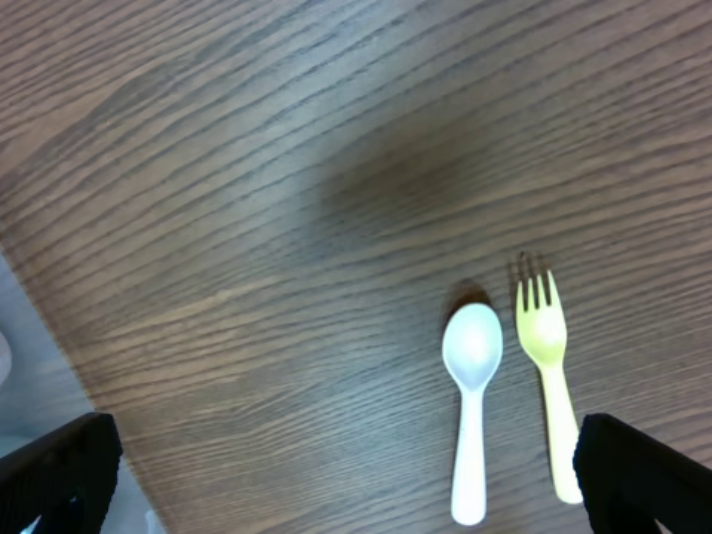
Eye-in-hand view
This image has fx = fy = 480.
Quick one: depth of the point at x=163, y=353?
The point at x=163, y=353 sits about 287mm away.
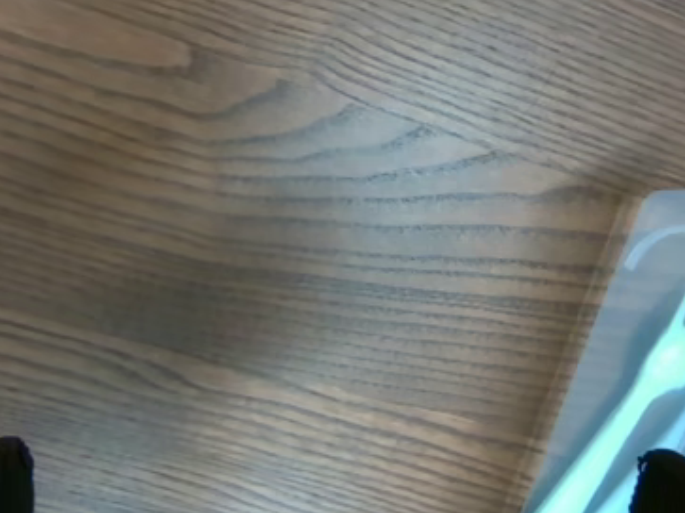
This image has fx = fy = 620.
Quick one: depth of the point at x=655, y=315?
The point at x=655, y=315 sits about 287mm away.
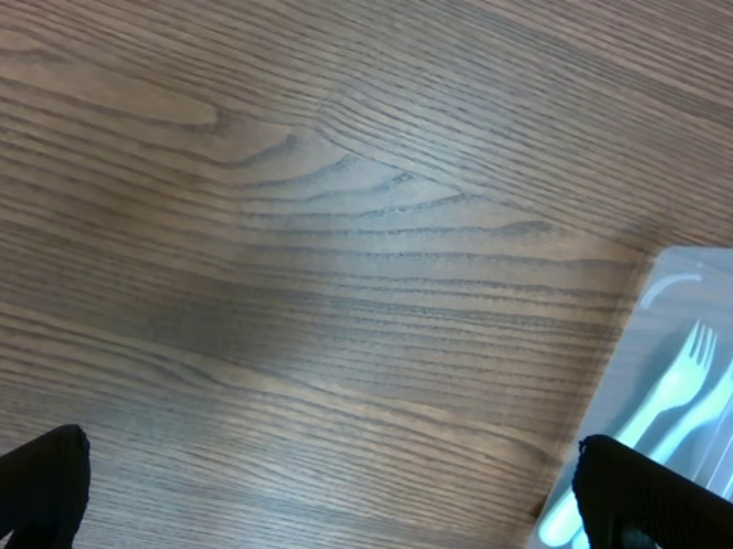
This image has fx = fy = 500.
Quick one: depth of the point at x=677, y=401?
The point at x=677, y=401 sits about 314mm away.
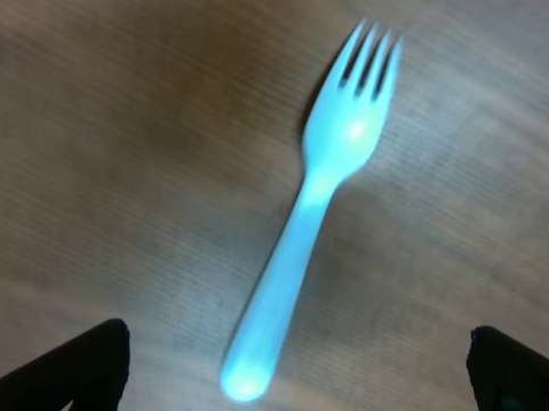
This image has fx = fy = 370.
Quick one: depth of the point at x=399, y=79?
The point at x=399, y=79 sits about 132mm away.
